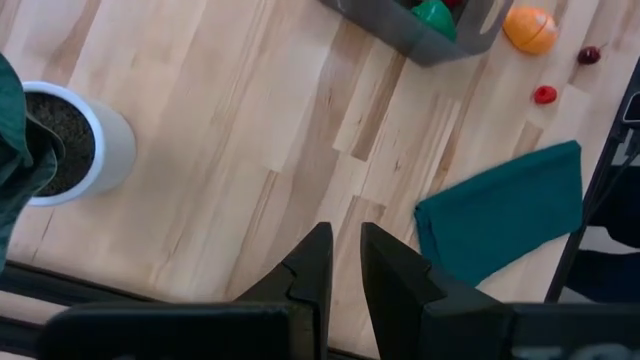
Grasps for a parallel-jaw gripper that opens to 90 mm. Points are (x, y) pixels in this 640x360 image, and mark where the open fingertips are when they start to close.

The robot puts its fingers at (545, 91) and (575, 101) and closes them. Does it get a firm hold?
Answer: No

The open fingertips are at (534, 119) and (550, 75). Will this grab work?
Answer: Yes

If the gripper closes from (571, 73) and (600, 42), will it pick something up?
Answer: Yes

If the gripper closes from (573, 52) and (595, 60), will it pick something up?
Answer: Yes

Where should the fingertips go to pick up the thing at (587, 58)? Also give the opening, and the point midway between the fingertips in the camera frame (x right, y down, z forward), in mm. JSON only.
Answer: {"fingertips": [[581, 41], [587, 73]], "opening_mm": 43, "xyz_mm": [347, -166, 424]}

